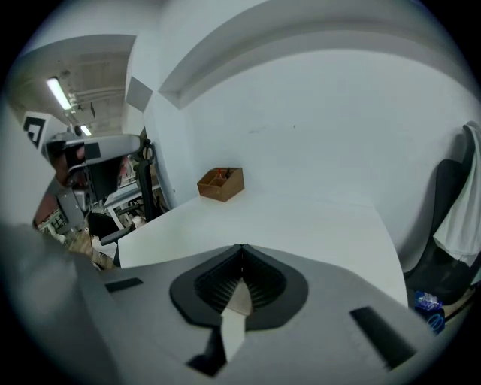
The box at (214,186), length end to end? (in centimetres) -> 23.7 cm
